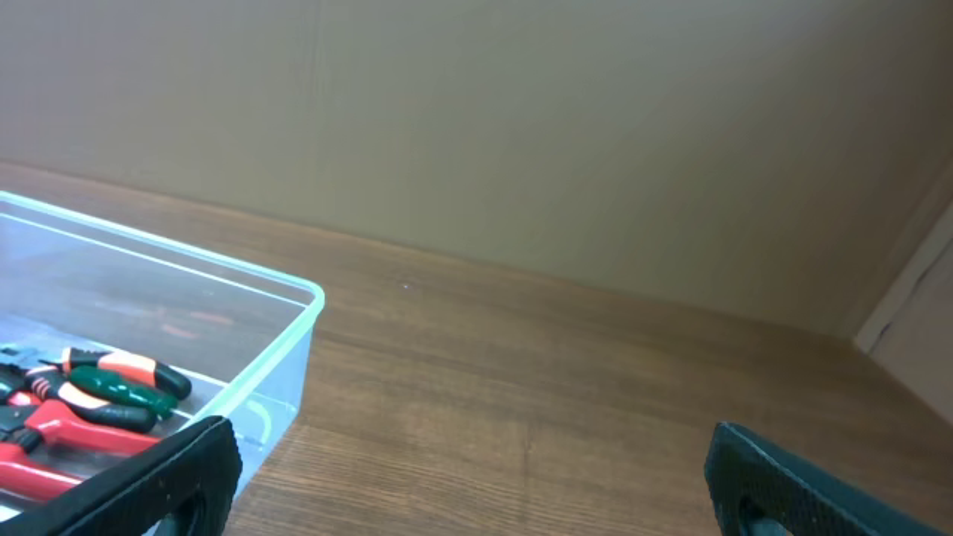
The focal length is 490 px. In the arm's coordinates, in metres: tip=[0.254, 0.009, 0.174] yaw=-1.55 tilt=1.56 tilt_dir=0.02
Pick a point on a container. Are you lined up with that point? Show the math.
Container: pixel (286, 355)
Going straight down, the gripper lands: below the image
Error right in the image ≈ -0.082 m
Error up in the image ≈ 0.144 m
Image right, in the arm's axes = (cos(yaw), sin(yaw)) = (cos(-1.55), sin(-1.55)) = (0.021, -1.000)
Image up, in the arm's axes = (-sin(yaw), cos(yaw)) = (1.000, 0.021)
Move = error right · image right + error up · image up = -0.082 · (0.021, -1.000) + 0.144 · (1.000, 0.021) = (0.142, 0.085) m
New position = tip + move = (0.254, 0.009) + (0.142, 0.085) = (0.396, 0.094) m
Length of the move = √(0.142² + 0.085²) = 0.165 m
Lined up (within 0.02 m)? 0.165 ≥ 0.02, so no
